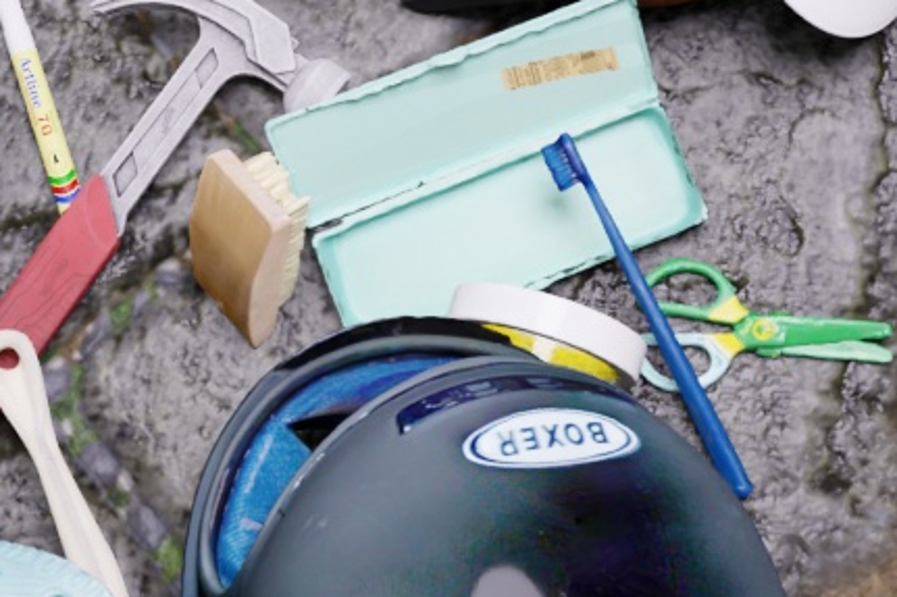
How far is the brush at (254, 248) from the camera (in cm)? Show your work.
Edge pixels: (271, 153), (246, 341)
True span parallel to the image plane ≈ 9.0 cm
Span in the image = sqrt((271 - 246)^2 + (341 - 153)^2) = 190 px
Focal length ≈ 1910 px
Distance = focal length * true span / span in the image = 1910 * 9.0 / 190 = 90.5 cm
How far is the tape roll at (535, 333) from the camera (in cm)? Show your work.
Edge pixels: (453, 296), (643, 360)
True span parallel to the image plane ≈ 9.3 cm
Span in the image = sqrt((643 - 453)^2 + (360 - 296)^2) = 200 px
Distance = focal length * true span / span in the image = 1910 * 9.3 / 200 = 88.8 cm
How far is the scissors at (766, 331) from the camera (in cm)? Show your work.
Edge pixels: (647, 362), (890, 362)
True span parallel to the image plane ≈ 11.7 cm
Span in the image = 890 - 647 = 243 px
Distance = focal length * true span / span in the image = 1910 * 11.7 / 243 = 92.0 cm
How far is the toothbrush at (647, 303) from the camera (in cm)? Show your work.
Edge pixels: (552, 142), (741, 498)
True span parallel to the image plane ≈ 18.9 cm
Span in the image = sqrt((741 - 552)^2 + (498 - 142)^2) = 403 px
Distance = focal length * true span / span in the image = 1910 * 18.9 / 403 = 89.6 cm
